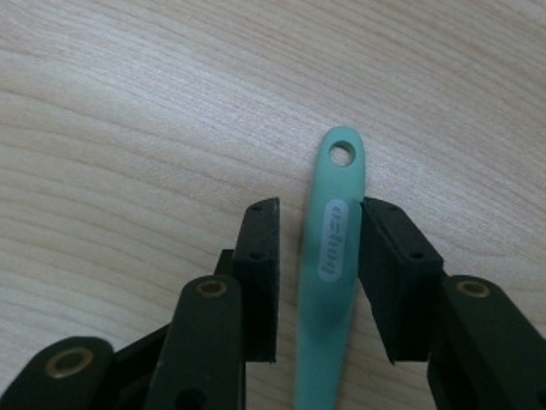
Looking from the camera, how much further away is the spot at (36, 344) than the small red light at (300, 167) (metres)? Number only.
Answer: Small red light not visible.
Farther one, the spot at (178, 258) or the mint-green handle at (330, 257)?
Answer: spot at (178, 258)
Work out how far the spot at (53, 70) is from the camera's viewpoint. Report lengths in metres. Number only.
Answer: 0.123
